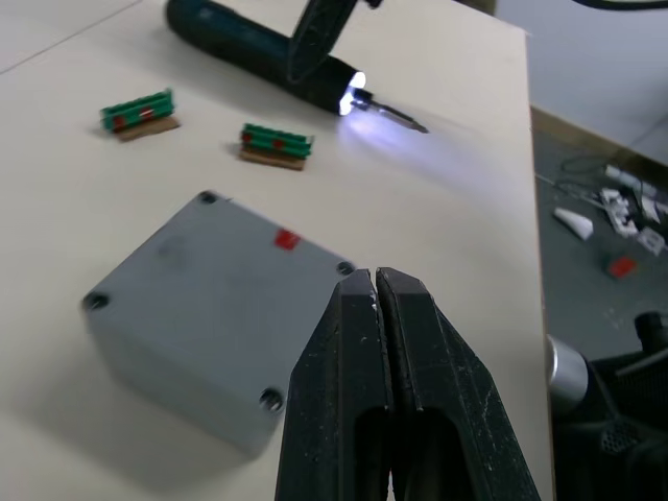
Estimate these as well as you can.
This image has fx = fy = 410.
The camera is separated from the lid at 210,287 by 0.14 m.
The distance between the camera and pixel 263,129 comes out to 0.26 m.
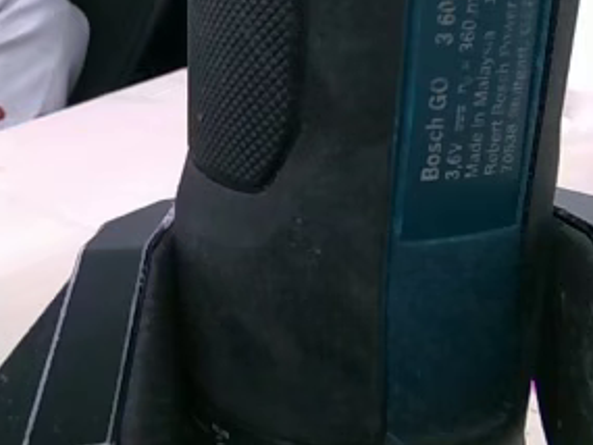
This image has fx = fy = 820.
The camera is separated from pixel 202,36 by 0.07 m.
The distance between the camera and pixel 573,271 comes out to 0.08 m.
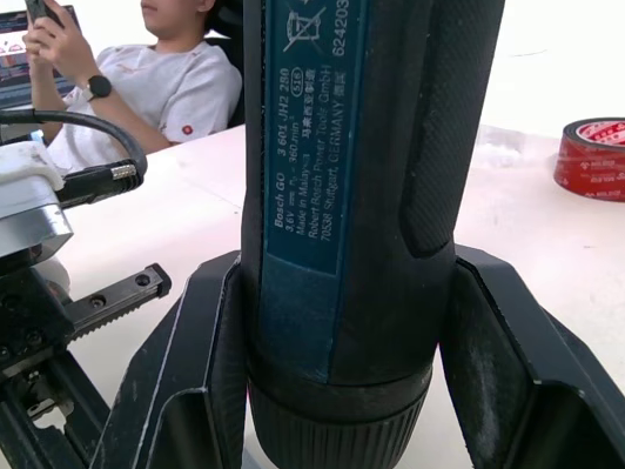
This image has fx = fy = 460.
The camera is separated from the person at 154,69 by 0.97 m.
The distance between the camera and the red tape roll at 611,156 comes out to 0.44 m.
